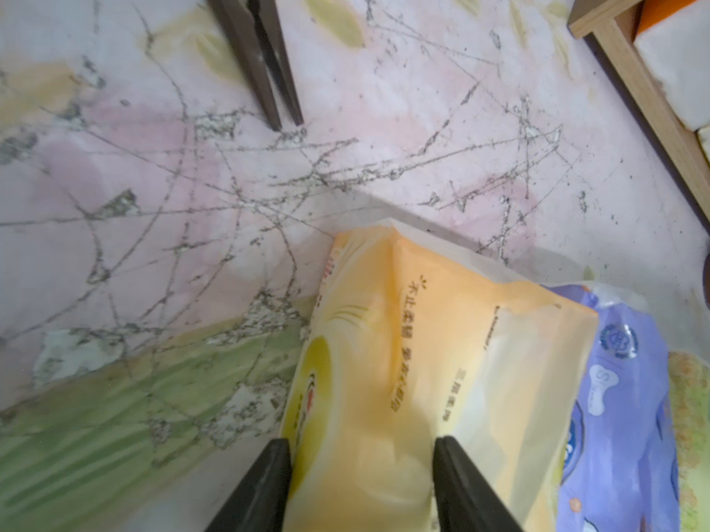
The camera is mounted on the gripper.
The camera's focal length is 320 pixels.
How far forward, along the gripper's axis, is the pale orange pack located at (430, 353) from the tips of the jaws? Still 0.7 cm.
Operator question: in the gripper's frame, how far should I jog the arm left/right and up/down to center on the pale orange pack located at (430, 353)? It's 1.9 cm right and 3.0 cm up in the gripper's frame.
